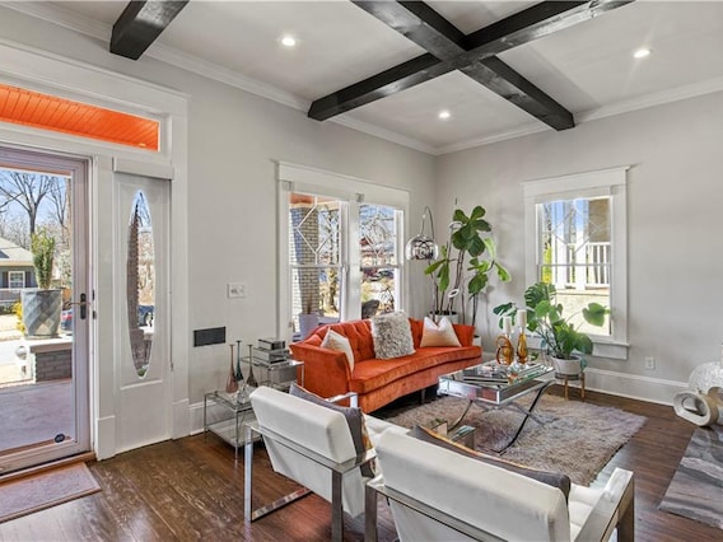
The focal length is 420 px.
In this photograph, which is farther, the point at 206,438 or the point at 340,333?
the point at 340,333

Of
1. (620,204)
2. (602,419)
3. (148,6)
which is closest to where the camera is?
(148,6)

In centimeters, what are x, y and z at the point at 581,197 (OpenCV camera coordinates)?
(248, -83, 492)

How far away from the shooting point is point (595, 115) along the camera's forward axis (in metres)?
4.75

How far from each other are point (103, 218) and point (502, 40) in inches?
121

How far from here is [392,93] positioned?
3.82 m

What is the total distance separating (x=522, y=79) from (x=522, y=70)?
0.39ft

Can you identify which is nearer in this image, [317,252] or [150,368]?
[150,368]

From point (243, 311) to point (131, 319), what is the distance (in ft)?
3.08

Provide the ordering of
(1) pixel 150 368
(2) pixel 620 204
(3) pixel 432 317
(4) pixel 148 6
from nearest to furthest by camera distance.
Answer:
(4) pixel 148 6 < (1) pixel 150 368 < (2) pixel 620 204 < (3) pixel 432 317

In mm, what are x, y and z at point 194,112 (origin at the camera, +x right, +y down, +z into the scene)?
(-1391, -1314, 3468)

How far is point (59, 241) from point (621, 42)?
4.41 m

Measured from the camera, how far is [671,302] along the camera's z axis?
437 centimetres

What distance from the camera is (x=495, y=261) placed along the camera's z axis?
219 inches

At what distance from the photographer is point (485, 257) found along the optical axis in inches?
223

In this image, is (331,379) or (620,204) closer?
(331,379)

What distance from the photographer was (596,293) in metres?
4.88

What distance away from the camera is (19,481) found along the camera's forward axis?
8.56 ft

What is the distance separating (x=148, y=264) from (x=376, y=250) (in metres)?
2.90

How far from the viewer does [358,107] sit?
14.3ft

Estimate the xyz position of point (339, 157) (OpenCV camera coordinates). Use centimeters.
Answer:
(-26, -128, 476)

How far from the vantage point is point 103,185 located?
117 inches

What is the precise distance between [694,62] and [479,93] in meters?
1.74
